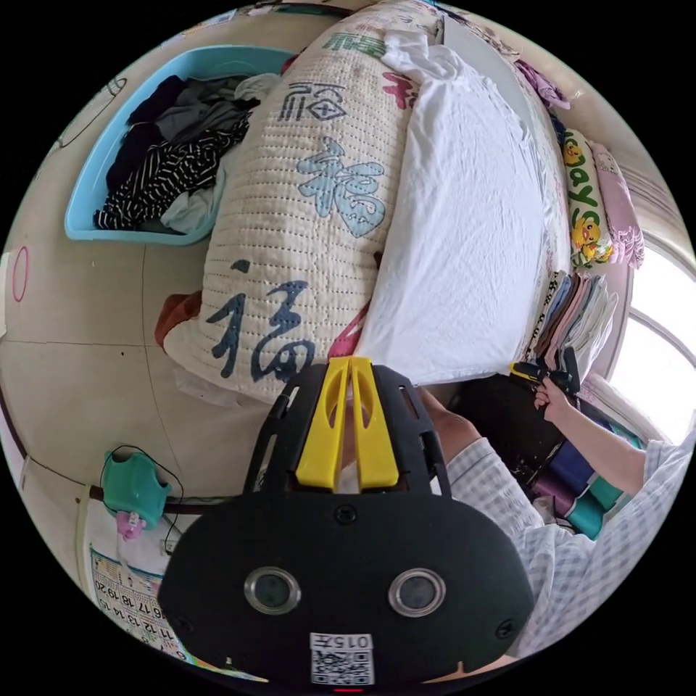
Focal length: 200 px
How far is the point at (415, 424) from me, looking through this camera in cm? A rough figure will do. Spell it out. -> eight centimetres
Need to know how much deeper the white short sleeve at pixel (464, 246) is than the cream quilted bed cover at pixel (304, 217). Answer in cm. A rough figure will do. Spell it out. -> eight centimetres
What depth would a depth sensor at the camera report for the point at (394, 470) in cm? A rough figure will do. Spell it out. -> six centimetres
Camera distance of the point at (209, 367) in cm? A rough figure will do. Spell it out. -> fifteen centimetres
